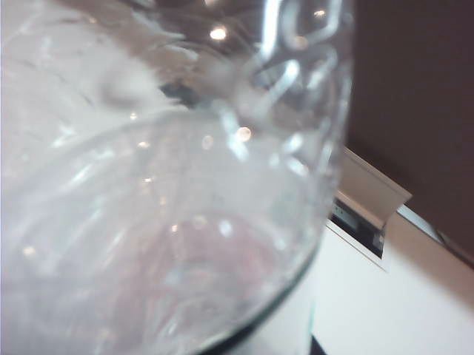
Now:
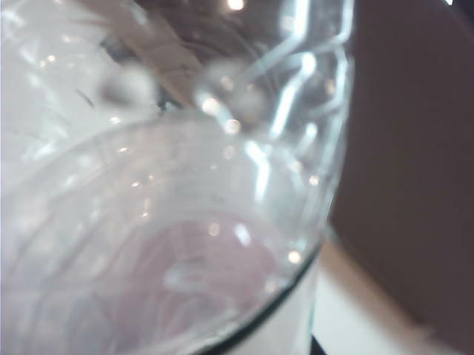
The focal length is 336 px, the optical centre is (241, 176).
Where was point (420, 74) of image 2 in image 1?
out of view
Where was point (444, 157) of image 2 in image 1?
out of view
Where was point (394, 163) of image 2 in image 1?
out of view
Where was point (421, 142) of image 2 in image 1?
out of view
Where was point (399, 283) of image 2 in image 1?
out of view
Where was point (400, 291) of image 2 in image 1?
out of view
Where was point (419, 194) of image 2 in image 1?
out of view
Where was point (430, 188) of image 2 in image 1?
out of view
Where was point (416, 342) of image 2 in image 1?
out of view
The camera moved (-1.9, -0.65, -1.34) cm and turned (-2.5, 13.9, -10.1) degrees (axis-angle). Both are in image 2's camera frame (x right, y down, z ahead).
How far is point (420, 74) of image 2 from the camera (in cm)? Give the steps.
Same point in image 1: out of view, so can't triangulate
Depth ≈ 40.6 cm
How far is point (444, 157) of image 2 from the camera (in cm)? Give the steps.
Same point in image 1: out of view, so can't triangulate
Depth ≈ 43.4 cm
